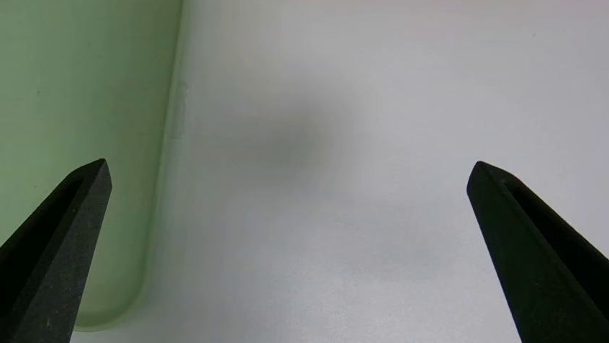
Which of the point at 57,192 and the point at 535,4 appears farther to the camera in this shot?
the point at 535,4

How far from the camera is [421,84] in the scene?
0.888 ft

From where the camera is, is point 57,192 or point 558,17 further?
point 558,17

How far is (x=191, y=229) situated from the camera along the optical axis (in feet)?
0.834

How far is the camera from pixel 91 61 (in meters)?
0.255

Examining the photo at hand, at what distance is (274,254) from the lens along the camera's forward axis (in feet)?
0.843

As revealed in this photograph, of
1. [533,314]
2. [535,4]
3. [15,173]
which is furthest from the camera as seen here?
[535,4]

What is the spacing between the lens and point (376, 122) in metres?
0.267

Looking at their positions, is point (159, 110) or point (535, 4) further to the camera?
point (535, 4)

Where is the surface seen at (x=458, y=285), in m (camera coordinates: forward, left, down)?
(0.263, -0.083, 0.063)

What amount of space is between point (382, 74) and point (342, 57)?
0.024 meters

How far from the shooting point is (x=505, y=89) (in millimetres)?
274

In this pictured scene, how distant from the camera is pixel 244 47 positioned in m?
0.265

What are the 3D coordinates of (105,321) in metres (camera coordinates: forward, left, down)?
(0.242, 0.110, 0.082)

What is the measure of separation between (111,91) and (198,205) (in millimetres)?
81

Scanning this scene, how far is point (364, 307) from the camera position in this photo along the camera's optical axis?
0.258 metres

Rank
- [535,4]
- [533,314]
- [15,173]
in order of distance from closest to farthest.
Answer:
1. [533,314]
2. [15,173]
3. [535,4]

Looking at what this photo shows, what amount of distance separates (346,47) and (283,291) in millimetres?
140

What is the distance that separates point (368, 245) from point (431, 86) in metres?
0.095

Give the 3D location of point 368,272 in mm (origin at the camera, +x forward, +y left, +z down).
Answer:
(260, -34, 56)

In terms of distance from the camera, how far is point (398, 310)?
260mm

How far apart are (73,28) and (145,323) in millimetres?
172

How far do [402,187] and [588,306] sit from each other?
187mm
